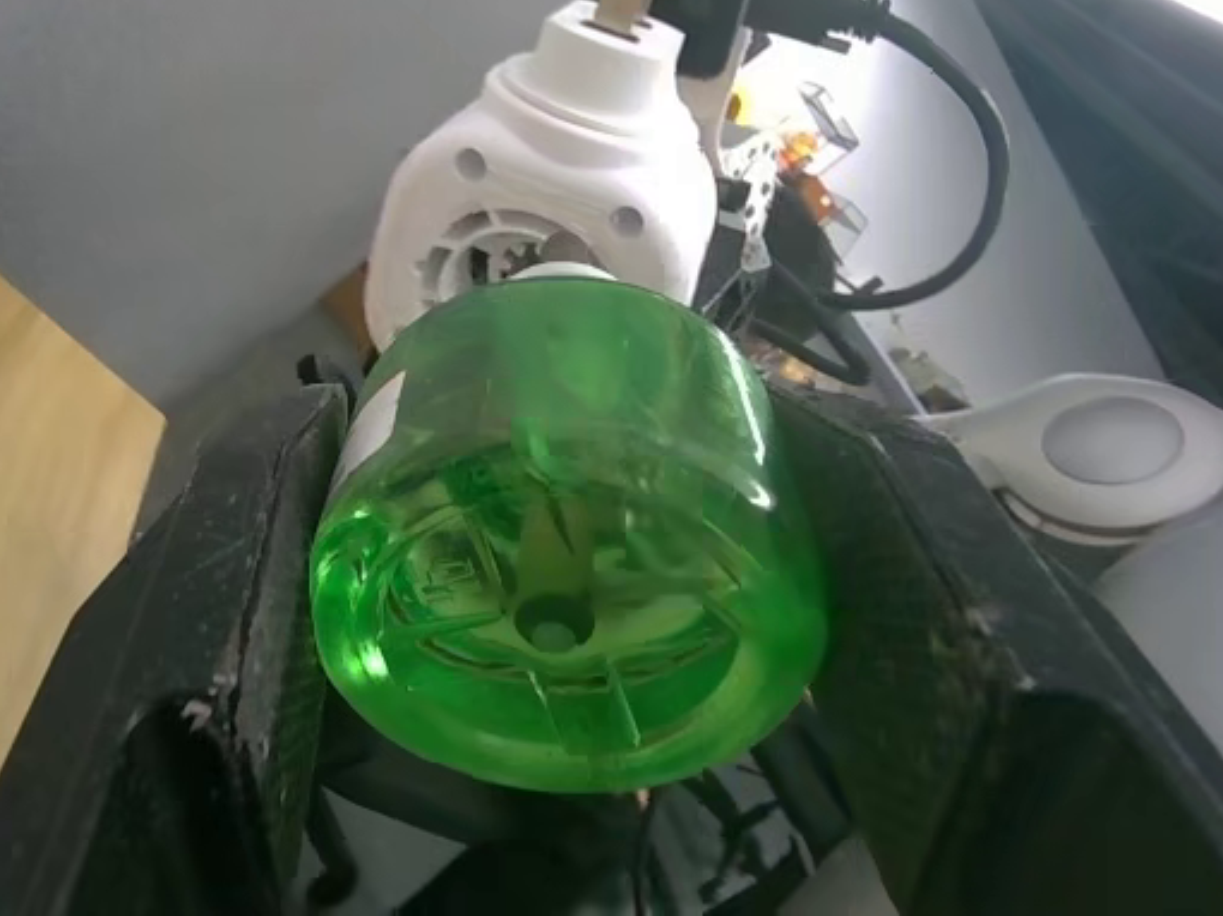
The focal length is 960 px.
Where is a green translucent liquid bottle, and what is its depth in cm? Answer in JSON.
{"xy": [571, 593], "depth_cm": 7.9}
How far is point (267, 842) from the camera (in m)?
0.063
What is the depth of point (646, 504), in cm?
7.3
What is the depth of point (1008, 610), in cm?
6.1
